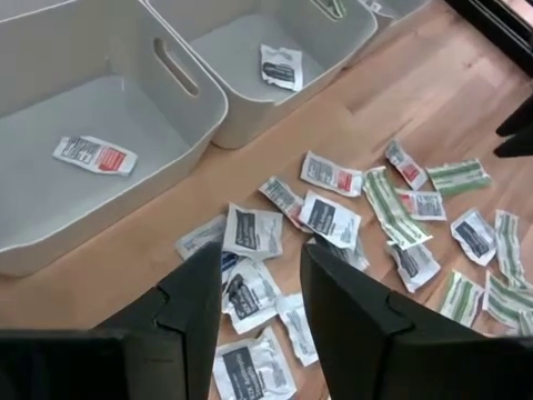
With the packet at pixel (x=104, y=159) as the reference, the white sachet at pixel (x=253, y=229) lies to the right in the picture.
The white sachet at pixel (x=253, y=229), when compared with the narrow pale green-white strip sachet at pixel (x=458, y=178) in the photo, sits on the left.
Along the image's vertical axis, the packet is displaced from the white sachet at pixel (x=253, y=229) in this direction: up.
